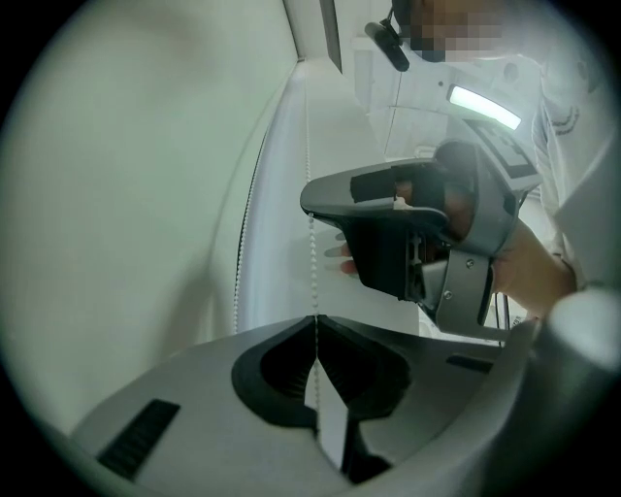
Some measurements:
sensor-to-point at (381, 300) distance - 149 millimetres
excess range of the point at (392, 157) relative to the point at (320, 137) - 1471 millimetres
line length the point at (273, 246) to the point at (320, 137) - 223 millimetres
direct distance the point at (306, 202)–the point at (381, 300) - 130 millimetres
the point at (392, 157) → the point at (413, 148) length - 322 millimetres
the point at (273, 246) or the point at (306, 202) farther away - the point at (273, 246)
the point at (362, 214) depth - 89 millimetres
